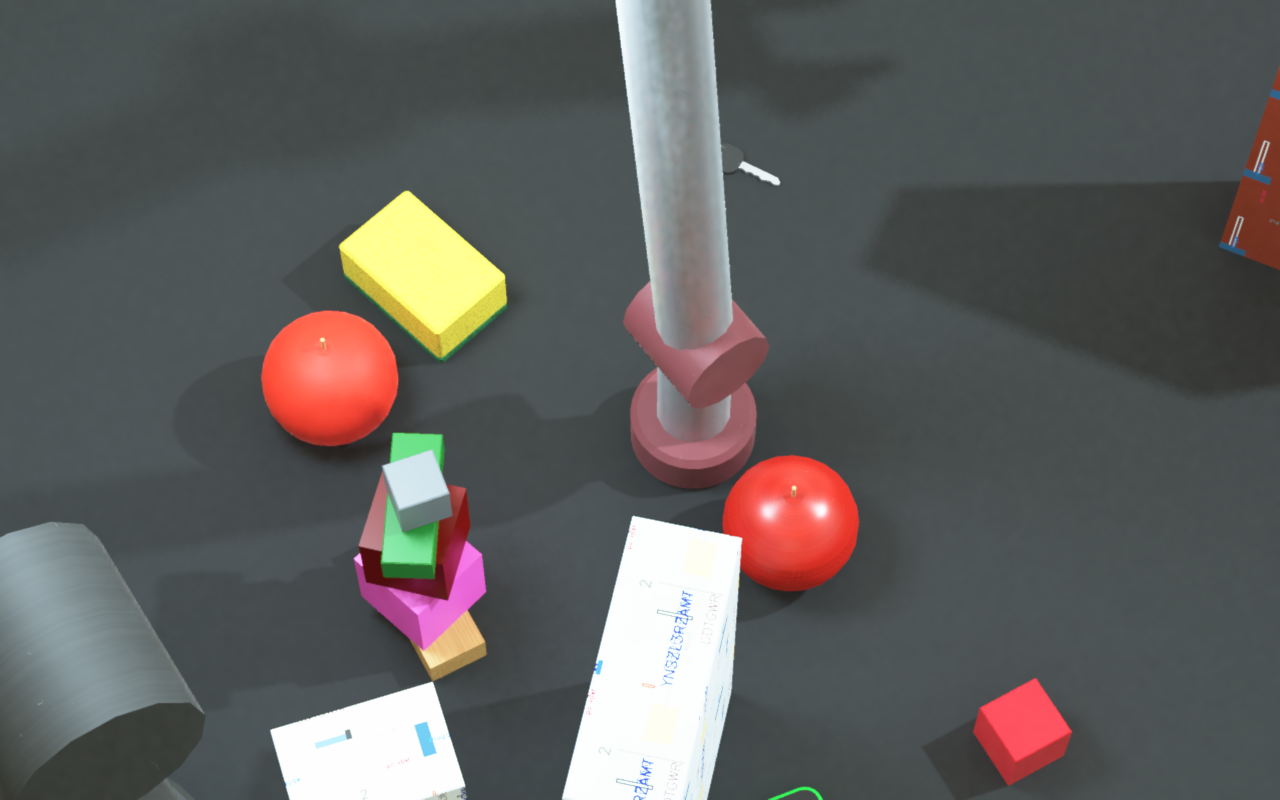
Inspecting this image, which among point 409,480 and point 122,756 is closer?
point 122,756

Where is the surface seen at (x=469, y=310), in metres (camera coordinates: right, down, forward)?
(-0.107, -0.056, 1.825)

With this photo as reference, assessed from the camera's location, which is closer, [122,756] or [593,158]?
[122,756]

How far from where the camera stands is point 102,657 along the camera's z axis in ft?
4.560

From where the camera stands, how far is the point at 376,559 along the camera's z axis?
1664 mm

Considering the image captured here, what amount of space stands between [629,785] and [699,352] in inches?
11.60

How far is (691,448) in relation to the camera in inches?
70.10

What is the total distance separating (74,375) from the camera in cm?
184.5

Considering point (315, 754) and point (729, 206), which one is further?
point (729, 206)

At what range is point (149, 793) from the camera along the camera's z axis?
1.504 m

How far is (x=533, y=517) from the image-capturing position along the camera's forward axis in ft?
5.898

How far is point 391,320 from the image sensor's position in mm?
1863

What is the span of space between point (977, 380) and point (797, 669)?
230 millimetres

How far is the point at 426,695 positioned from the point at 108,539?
0.316 m

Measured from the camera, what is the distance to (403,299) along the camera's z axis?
5.985 ft

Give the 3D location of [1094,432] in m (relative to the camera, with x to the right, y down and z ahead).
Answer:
(0.284, 0.020, 1.825)

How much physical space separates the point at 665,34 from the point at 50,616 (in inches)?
15.88

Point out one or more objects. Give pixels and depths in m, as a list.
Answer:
- block (417,490): 1.615 m
- cube (1022,731): 1.689 m
